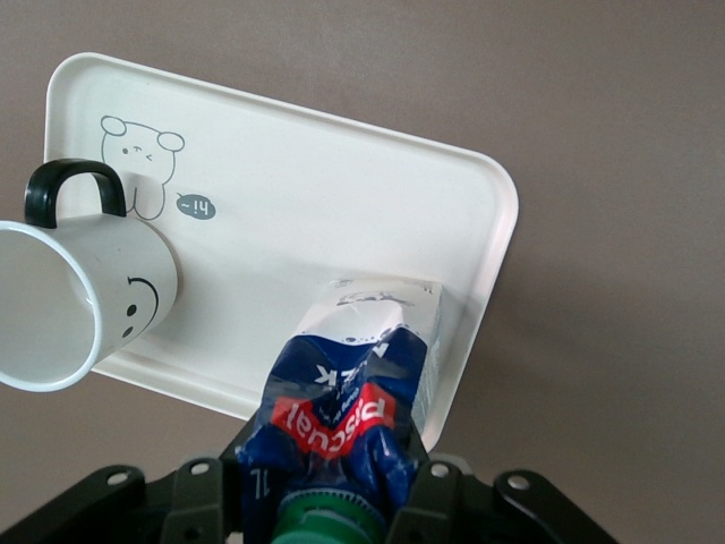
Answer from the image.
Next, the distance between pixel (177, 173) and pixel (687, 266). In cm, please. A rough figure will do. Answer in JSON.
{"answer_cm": 33}
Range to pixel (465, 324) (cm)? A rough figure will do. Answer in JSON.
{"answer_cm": 29}
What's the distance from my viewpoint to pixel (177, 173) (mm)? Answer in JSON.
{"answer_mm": 293}
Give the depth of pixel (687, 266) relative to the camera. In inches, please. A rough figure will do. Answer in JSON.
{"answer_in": 10}
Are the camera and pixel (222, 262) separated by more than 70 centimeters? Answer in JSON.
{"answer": false}
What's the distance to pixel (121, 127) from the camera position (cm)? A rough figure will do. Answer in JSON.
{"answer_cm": 29}
